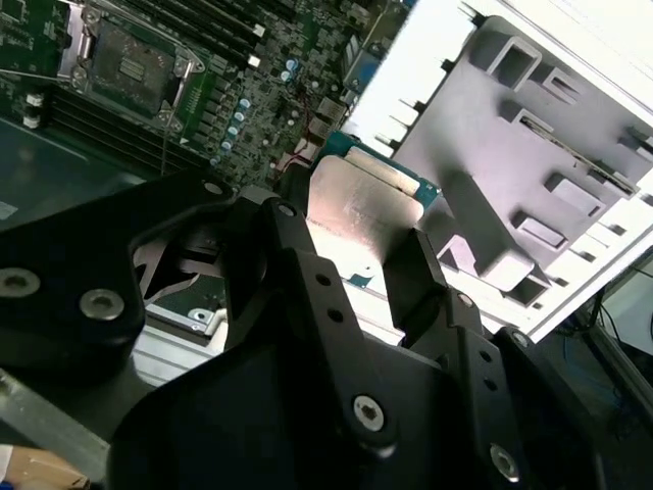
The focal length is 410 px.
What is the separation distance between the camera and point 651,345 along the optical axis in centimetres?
148.9

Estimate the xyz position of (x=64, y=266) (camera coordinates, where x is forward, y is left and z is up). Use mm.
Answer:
(68, 44, -4)

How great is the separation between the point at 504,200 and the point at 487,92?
11.0 cm

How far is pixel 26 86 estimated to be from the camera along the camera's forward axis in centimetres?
33.4

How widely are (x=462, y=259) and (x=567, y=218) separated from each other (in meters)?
0.110

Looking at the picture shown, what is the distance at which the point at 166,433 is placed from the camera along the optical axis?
0.056m

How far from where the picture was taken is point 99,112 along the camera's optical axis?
34.2cm

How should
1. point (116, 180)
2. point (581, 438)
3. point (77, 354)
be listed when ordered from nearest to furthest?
point (77, 354) → point (581, 438) → point (116, 180)

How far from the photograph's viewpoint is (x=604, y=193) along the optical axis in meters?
0.390

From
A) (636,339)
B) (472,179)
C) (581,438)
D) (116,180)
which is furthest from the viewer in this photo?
(636,339)

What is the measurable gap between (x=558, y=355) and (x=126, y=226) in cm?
195.8

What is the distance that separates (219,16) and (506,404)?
321 millimetres

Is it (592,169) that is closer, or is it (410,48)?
(410,48)

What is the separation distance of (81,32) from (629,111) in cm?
45.7

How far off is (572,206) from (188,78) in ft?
1.237

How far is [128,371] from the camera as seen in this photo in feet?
0.224

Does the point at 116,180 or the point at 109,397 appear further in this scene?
the point at 116,180

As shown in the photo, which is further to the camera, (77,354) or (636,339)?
(636,339)

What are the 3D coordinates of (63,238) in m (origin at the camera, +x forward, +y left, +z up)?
(0.073, 0.048, 0.001)

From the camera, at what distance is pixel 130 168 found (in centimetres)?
37.0

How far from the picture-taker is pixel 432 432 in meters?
0.075

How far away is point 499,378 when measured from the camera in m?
0.090

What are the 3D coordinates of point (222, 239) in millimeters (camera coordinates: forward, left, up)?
(108, 27, 1)
